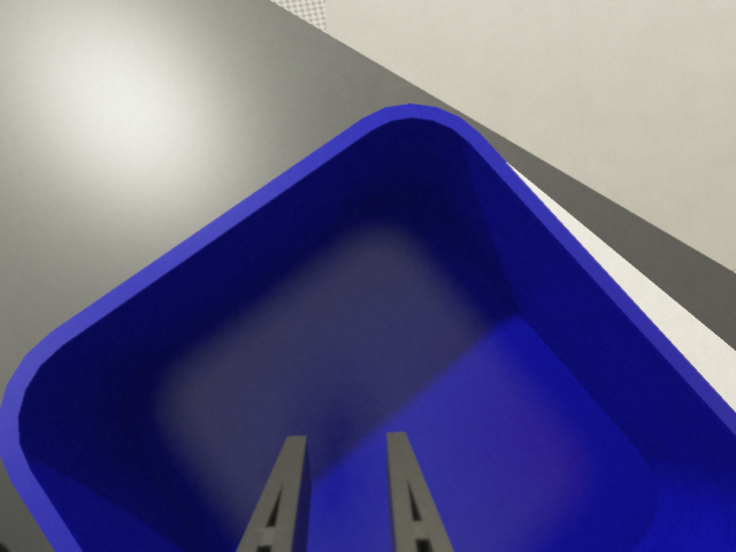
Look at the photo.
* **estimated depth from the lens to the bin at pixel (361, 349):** 22.5 cm
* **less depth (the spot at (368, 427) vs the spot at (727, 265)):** The spot at (368, 427)
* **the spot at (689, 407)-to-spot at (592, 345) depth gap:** 2.8 cm
